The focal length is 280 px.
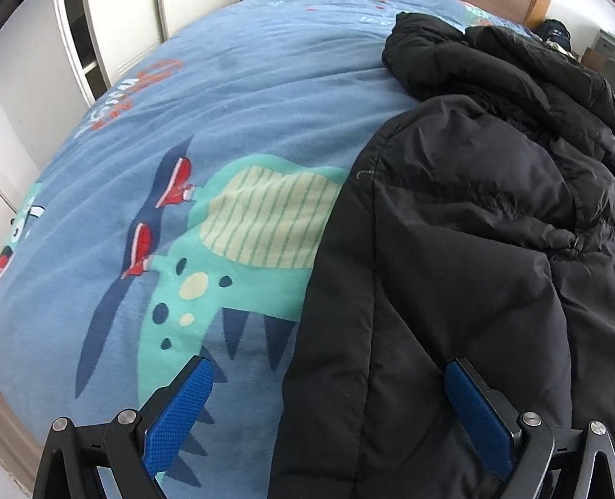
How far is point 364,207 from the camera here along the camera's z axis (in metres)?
0.15

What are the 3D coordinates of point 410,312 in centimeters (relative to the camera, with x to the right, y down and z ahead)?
(4.2, 2.5, 10.3)

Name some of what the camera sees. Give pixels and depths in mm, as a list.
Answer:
- bed (242, 107): 243 mm

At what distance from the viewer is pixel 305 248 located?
0.540ft

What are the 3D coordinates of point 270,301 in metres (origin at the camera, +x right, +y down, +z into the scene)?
(-0.020, 0.028, 0.148)

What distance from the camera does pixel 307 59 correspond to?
308 millimetres

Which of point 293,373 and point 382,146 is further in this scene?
point 382,146

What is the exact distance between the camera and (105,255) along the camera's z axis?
0.17m

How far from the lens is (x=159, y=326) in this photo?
14.1cm

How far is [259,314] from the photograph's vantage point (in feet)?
0.47

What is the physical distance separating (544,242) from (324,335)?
0.13 meters

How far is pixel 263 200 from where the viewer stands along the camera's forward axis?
0.18 meters

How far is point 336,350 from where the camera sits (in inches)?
4.01

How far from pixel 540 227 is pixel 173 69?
1.579ft

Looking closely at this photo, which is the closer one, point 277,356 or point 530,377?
point 530,377

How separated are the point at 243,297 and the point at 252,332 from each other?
0.069 feet

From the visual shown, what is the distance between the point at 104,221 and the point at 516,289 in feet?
0.93
